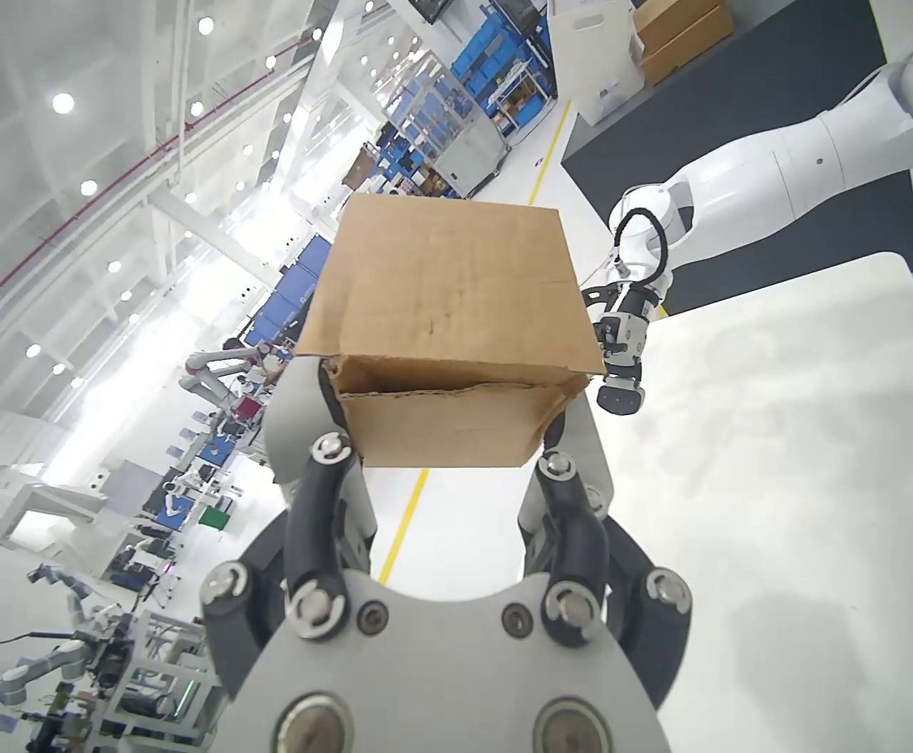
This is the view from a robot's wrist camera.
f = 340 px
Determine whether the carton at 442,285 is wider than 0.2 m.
No.
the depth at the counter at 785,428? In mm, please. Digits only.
447
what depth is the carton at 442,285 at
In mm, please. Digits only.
100
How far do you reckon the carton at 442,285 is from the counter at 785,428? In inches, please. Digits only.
23.5
